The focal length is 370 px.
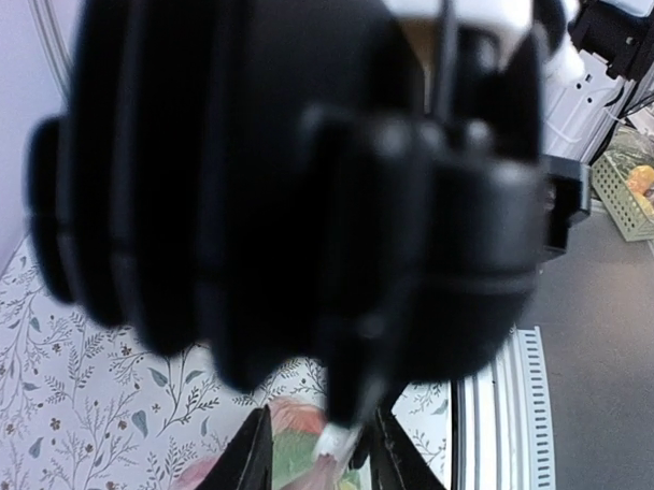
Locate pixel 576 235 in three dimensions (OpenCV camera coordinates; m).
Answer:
(0.464, -0.015, 0.577)

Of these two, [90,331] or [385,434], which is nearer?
[385,434]

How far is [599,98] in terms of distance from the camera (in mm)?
289

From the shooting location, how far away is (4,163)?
1.449ft

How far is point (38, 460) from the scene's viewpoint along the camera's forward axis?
0.983 ft

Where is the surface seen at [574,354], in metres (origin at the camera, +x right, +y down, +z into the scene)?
(0.363, 0.161, 0.438)

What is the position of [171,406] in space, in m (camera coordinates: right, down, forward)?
(-0.180, 0.190, 0.374)

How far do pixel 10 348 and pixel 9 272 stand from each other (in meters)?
0.146

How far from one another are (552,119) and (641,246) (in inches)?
20.06

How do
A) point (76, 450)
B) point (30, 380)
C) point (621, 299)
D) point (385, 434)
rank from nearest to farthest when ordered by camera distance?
point (385, 434) < point (76, 450) < point (30, 380) < point (621, 299)

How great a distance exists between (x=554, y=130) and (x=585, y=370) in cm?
34.6

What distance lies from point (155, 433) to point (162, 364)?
87 mm

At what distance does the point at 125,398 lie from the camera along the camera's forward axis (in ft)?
1.216

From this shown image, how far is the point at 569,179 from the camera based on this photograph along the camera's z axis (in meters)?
0.077

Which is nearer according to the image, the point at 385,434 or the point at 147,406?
the point at 385,434

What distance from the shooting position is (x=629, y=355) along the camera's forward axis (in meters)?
0.433

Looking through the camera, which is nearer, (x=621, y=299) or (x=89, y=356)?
(x=89, y=356)

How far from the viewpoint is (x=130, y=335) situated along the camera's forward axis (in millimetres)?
420

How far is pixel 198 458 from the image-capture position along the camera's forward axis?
342 mm

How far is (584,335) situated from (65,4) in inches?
40.46

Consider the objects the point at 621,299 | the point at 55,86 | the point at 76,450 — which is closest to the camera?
the point at 76,450

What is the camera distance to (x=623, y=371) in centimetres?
41.8

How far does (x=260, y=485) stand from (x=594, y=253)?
2.298 ft
